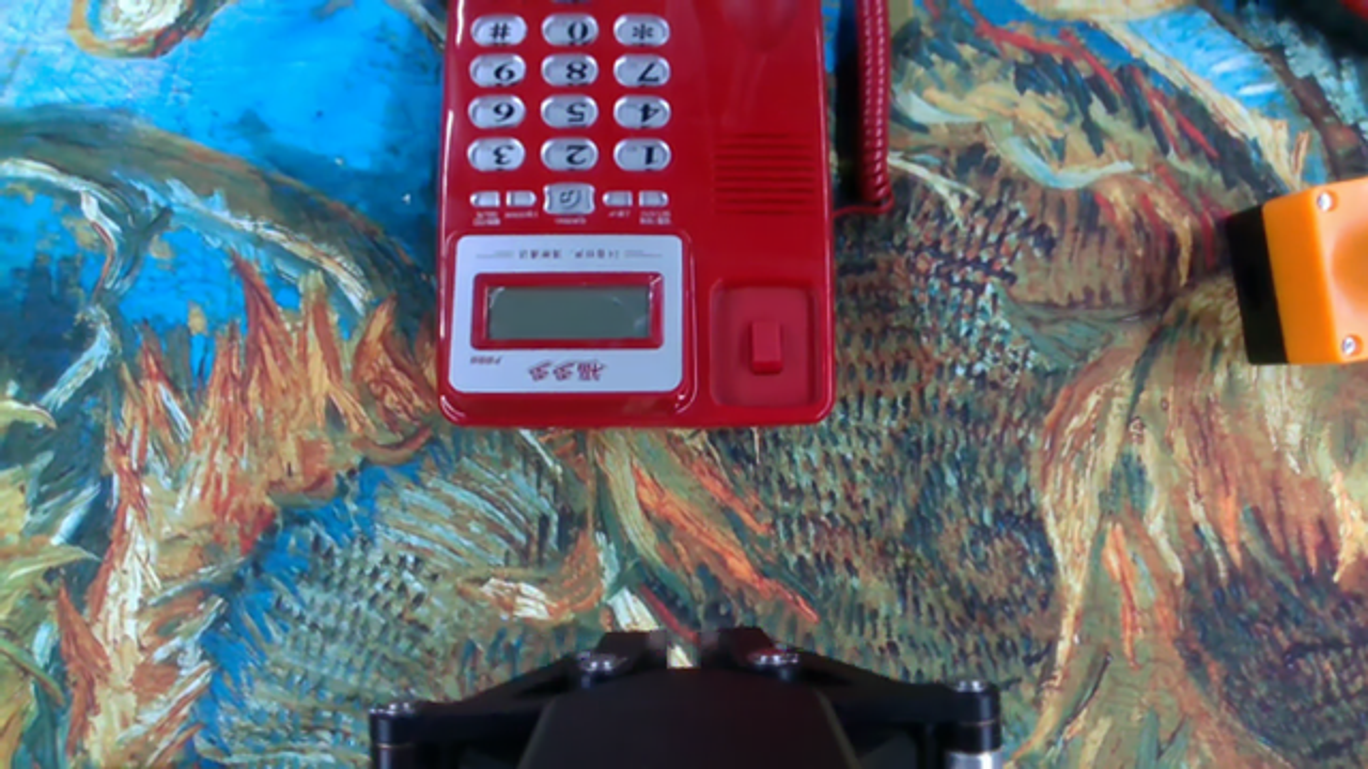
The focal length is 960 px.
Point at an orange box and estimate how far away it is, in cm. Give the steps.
Pixel: (1300, 272)
Edges: (1296, 193), (1296, 364)
Span in pixels = 364 - 193 = 171 px
True span ≈ 7.2 cm
Distance = focal length × true span / span in pixels = 960 × 7.2 / 171 = 40.4 cm
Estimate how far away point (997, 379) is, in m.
0.45
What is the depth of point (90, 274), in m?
0.44
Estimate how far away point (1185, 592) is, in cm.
45.1
